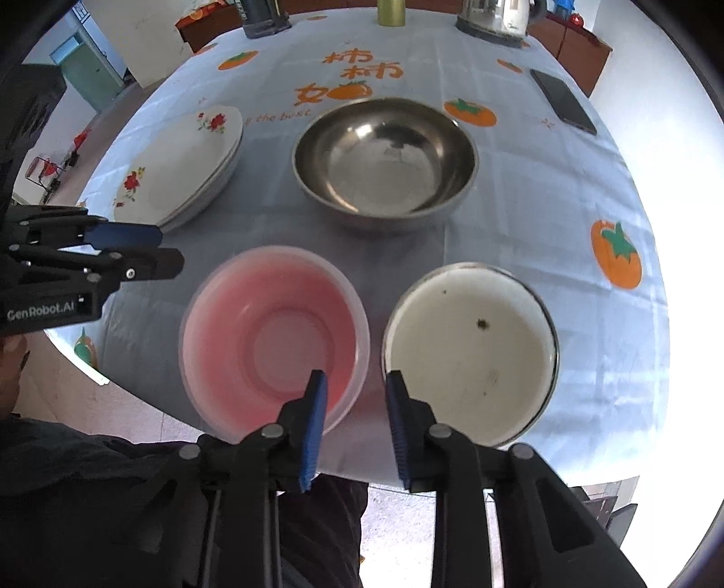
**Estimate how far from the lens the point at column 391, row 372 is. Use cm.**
approx. 12 cm

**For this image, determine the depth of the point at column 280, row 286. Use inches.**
approx. 7 in

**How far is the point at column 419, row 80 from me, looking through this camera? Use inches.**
approx. 10 in

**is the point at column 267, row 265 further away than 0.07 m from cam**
yes

